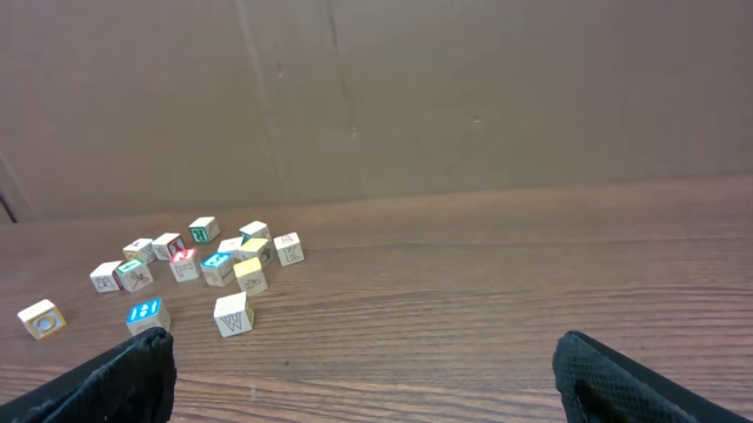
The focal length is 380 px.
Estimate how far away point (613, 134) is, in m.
0.54
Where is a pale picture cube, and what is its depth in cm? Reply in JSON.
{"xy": [147, 315], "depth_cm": 39.6}
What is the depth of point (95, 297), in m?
0.50
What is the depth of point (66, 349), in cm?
41.0
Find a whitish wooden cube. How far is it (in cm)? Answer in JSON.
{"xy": [40, 316], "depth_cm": 43.2}
